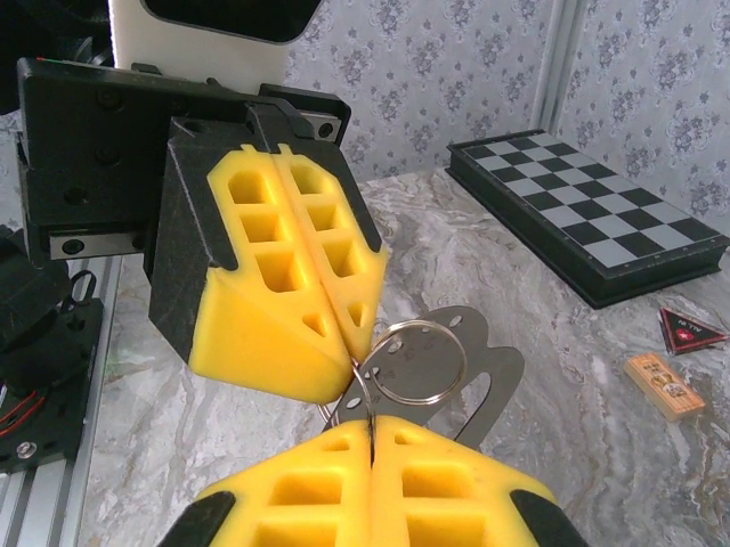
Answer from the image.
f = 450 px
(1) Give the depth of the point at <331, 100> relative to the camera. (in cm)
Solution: The depth of the point at <331, 100> is 16.5 centimetres.
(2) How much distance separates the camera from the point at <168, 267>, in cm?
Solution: Along the camera's viewing axis, the point at <168, 267> is 11.3 centimetres out.
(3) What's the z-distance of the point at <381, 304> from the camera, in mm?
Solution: The distance between the lens and the point at <381, 304> is 495 millimetres.
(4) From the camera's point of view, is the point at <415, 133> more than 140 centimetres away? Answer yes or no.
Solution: no
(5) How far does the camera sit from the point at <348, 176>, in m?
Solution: Along the camera's viewing axis, the point at <348, 176> is 0.132 metres out.
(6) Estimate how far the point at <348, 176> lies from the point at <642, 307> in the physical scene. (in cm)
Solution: The straight-line distance between the point at <642, 307> and the point at <348, 176> is 46.3 centimetres.
